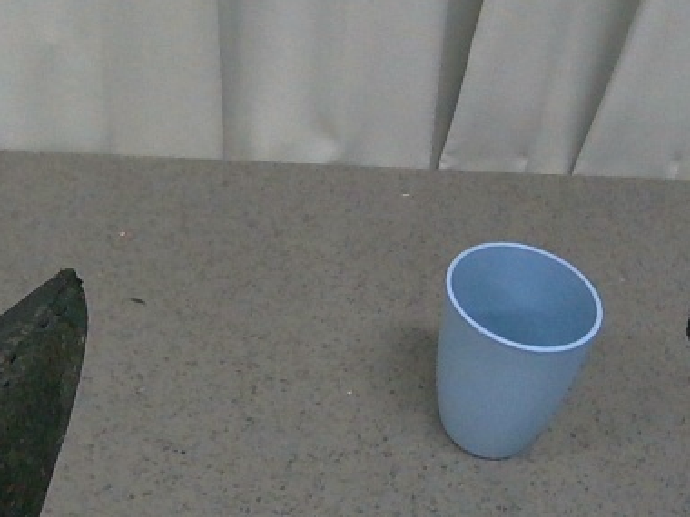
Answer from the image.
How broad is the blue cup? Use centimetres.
~7.4 cm
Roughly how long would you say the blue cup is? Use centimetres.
~11.7 cm
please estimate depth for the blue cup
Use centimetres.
~33.8 cm
